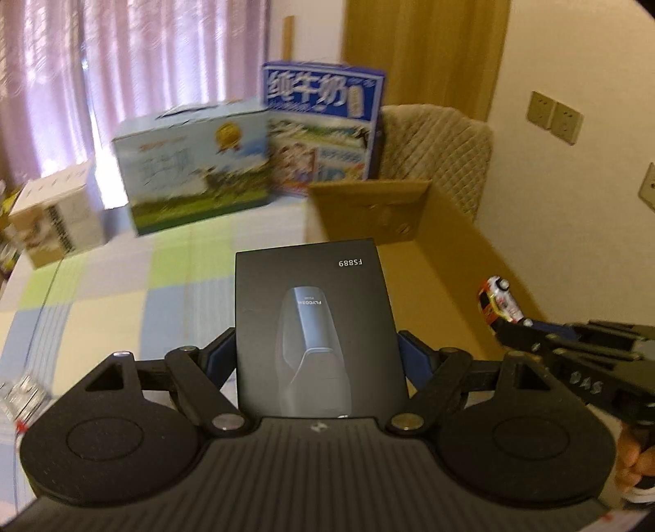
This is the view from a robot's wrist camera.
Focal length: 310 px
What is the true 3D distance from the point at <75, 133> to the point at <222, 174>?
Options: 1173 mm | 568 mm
1173 mm

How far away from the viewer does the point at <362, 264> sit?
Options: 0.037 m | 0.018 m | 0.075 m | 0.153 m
0.153 m

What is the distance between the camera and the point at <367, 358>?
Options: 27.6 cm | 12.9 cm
12.9 cm

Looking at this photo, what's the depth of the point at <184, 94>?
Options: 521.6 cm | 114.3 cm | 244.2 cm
114.3 cm

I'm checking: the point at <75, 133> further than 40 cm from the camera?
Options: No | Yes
Yes

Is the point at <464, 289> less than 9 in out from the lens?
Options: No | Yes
No

